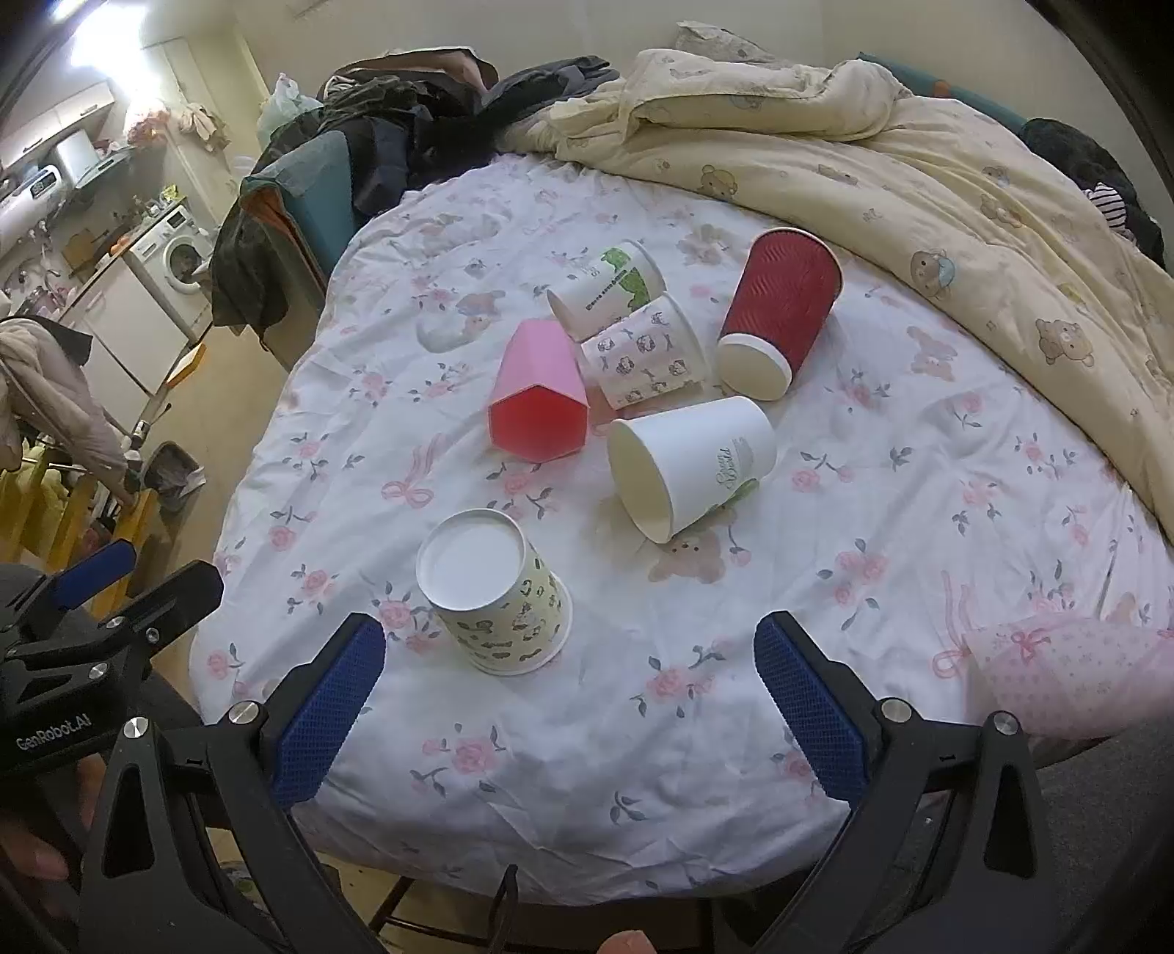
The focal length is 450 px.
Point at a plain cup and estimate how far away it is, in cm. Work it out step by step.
Pixel: (682, 461)
Opposite edges: (662, 412), (723, 503)
Span in the image = √((723 − 662)² + (503 − 412)²) = 110 px
Actual span ≈ 5.8 cm
Depth = focal length × actual span / span in the image = 450 × 5.8 / 110 = 23.7 cm
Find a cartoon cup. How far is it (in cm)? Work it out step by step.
Pixel: (483, 577)
Opposite edges: (446, 627), (540, 557)
Span in the image = √((540 − 446)² + (627 − 557)²) = 117 px
Actual span ≈ 5.3 cm
Depth = focal length × actual span / span in the image = 450 × 5.3 / 117 = 20.4 cm
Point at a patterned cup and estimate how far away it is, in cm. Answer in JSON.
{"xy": [792, 279], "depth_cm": 27.8}
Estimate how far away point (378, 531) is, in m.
0.294
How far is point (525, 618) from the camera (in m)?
0.197
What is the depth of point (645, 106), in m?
0.434
